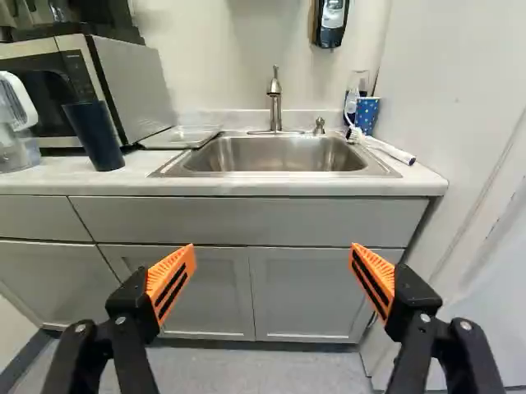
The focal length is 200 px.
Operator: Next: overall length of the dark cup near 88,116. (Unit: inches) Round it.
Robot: 6in
